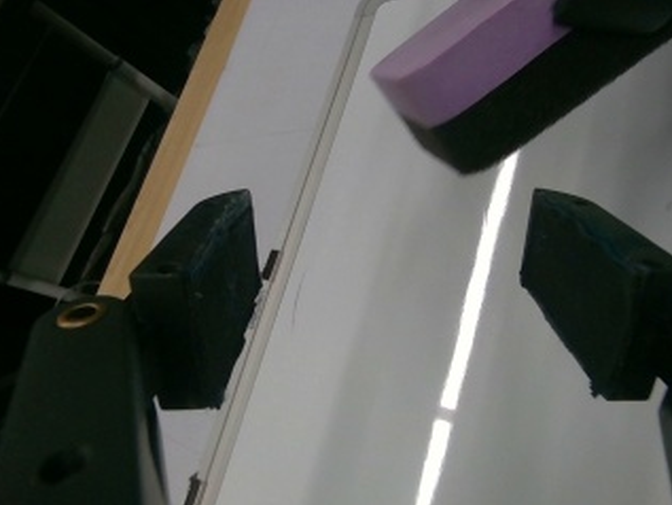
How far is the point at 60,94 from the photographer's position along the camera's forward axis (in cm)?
142.5

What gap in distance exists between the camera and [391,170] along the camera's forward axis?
24.1cm

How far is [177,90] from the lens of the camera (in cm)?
160.8

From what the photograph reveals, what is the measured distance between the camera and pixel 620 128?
0.177 m

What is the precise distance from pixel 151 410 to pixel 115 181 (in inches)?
66.97

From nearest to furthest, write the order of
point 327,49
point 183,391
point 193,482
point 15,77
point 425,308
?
point 183,391 → point 425,308 → point 193,482 → point 327,49 → point 15,77

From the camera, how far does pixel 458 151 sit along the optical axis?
9.5 centimetres

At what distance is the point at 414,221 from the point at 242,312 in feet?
0.449

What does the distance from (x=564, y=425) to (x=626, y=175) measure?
0.097m

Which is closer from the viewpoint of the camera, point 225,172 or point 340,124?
point 340,124

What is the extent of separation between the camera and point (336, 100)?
11.32 inches

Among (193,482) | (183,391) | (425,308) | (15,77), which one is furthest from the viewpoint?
(15,77)

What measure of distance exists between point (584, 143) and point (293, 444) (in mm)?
185

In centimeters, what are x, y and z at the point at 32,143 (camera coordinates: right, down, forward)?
(-88.9, -32.1, 140.0)

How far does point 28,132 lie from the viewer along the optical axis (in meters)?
1.387

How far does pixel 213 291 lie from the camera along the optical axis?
0.282ft

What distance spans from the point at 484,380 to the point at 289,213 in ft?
0.485

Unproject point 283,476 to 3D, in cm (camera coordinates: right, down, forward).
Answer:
(-2.4, 10.3, 21.2)

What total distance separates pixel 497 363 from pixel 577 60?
0.117 metres

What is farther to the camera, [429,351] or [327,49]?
[327,49]

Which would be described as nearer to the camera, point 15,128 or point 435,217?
point 435,217

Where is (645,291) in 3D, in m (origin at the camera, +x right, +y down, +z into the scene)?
(0.048, 0.006, 0.067)

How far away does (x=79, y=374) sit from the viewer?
0.065 meters
